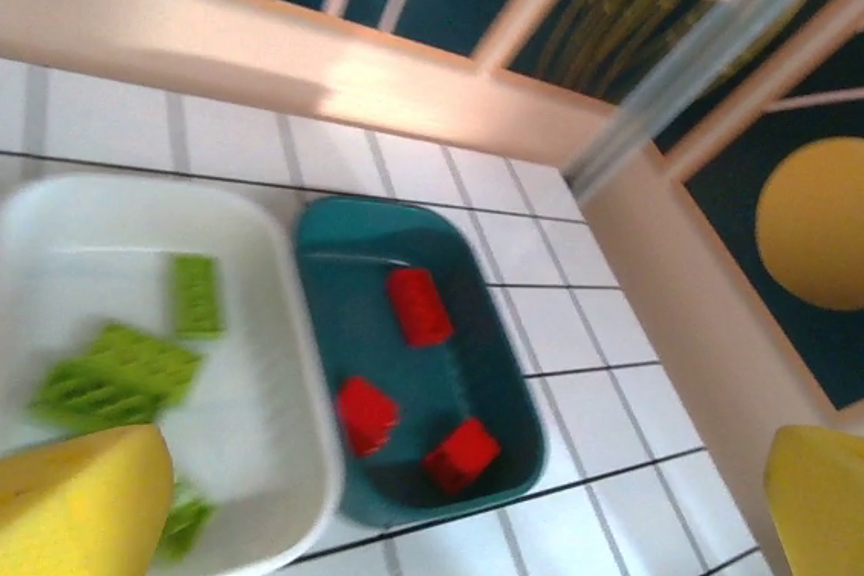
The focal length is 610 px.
If the robot picked up the teal container at [354, 240], would it need to carry it left or right to reach the white container at [81, 246]?
[1] right [2] left
Answer: [2] left
Is 20 centimeters of forward travel enough to carry the fingertips beyond the point where they line up with the white container at [81, 246]?
[1] No [2] Yes
Answer: [1] No
